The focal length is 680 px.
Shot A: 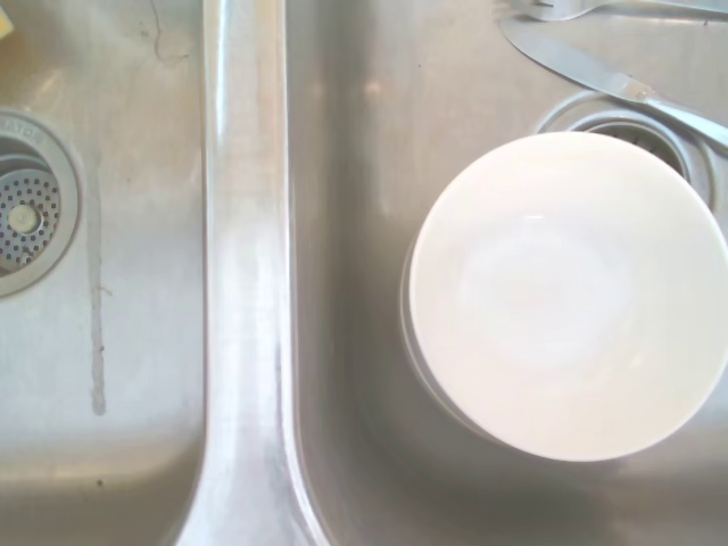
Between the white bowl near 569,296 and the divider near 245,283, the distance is 17.2 cm.
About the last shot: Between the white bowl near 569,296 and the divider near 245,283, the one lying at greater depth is the white bowl.
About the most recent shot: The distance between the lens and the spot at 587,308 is 33.1 cm.
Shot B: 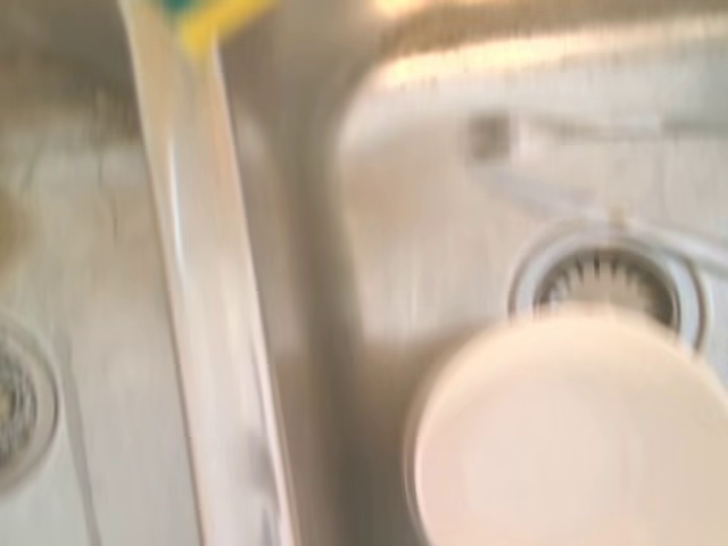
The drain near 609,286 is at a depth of 40.7 cm.
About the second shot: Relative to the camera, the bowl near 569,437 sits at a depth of 33.6 cm.
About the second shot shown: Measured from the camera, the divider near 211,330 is 22.6 cm away.
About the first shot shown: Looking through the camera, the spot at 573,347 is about 32.8 cm away.
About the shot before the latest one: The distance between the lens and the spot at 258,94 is 23.5 cm.
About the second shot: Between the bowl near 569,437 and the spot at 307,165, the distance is 20.9 cm.
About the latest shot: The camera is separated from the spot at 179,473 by 39.6 cm.
